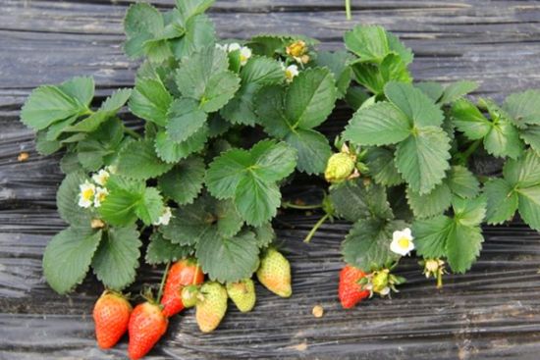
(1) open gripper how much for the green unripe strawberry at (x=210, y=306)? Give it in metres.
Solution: Roughly 0.022 metres.
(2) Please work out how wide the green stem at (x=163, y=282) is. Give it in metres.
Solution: Roughly 0.002 metres.
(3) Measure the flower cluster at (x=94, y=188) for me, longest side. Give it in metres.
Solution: Roughly 0.036 metres.
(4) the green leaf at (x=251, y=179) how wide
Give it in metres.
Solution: Roughly 0.063 metres.
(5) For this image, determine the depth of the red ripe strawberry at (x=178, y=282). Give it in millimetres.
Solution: Roughly 821 millimetres.
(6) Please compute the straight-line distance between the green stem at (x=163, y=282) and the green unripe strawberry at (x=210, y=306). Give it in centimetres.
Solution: Roughly 4.1 centimetres.
